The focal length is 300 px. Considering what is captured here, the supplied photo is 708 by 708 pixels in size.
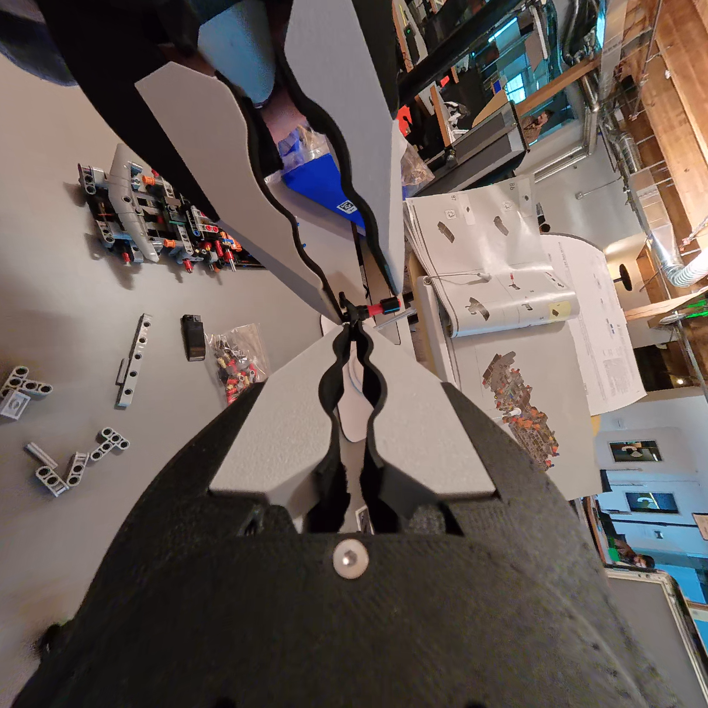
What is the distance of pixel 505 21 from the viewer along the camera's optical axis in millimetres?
3871

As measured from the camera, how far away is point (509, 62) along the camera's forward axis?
15.740ft

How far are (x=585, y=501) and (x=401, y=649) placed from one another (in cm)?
518.6

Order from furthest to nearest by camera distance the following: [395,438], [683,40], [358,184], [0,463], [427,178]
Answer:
[683,40] > [427,178] > [0,463] > [358,184] > [395,438]

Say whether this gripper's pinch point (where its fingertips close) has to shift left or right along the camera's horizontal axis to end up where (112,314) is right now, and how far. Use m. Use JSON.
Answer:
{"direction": "left", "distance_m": 0.216}

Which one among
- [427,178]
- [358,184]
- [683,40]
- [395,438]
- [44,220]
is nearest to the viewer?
[395,438]

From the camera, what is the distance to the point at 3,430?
0.658 ft

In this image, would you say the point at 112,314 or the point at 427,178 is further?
the point at 427,178

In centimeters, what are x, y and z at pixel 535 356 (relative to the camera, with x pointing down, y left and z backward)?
(0.4, -25.7, -42.0)

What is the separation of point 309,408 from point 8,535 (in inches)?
10.13

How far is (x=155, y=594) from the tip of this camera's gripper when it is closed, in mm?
123

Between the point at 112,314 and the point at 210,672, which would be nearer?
the point at 210,672

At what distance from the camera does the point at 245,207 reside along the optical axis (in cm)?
10.6

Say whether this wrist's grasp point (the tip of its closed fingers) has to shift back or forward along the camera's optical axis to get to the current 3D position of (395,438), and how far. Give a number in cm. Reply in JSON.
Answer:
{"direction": "back", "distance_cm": 7.6}

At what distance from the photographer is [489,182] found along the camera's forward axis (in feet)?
2.31

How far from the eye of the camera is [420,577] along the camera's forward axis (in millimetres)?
47

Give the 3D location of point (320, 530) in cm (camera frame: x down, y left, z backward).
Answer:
(22.9, 4.3, -38.7)

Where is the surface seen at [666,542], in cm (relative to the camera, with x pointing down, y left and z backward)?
(315.6, -522.4, -497.1)

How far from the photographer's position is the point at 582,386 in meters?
0.43

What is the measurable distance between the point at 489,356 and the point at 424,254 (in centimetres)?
16.9

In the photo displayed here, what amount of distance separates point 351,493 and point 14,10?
1.624 feet

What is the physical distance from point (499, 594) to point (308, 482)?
4.0 cm

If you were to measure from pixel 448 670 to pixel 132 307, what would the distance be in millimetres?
336

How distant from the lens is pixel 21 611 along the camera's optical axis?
0.620 ft

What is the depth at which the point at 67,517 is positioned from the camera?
0.21 m

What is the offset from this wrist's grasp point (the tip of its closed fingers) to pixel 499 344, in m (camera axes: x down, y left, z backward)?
(0.001, -0.203, -0.261)

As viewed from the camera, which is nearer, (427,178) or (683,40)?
(427,178)
